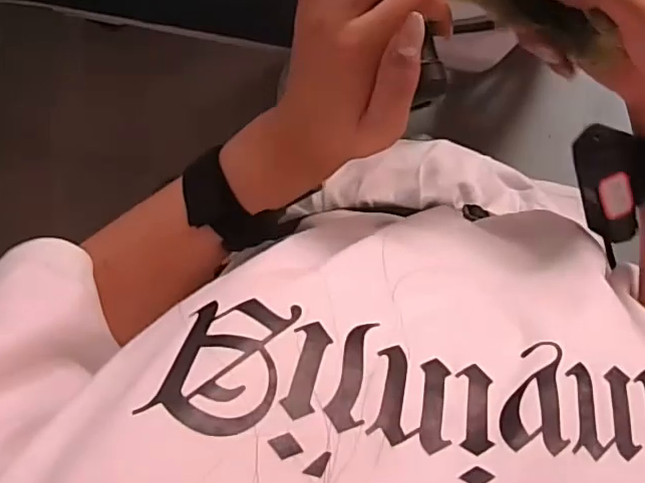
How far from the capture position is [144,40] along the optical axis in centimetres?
124.0

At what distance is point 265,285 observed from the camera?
23.6cm

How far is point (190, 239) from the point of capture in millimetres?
331

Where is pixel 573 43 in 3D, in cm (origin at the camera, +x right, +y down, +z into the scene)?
(13.9, -10.6, 30.8)

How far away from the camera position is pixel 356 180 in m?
0.45

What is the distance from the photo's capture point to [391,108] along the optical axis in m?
0.27

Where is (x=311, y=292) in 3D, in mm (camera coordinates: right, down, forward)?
(-4, 19, 231)

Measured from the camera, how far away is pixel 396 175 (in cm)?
44.1

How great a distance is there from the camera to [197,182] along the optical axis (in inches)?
13.57

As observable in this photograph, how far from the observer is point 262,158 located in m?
0.33

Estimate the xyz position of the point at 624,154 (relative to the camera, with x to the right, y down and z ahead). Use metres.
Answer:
(0.177, -0.046, 0.330)

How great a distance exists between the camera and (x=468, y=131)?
1335 mm
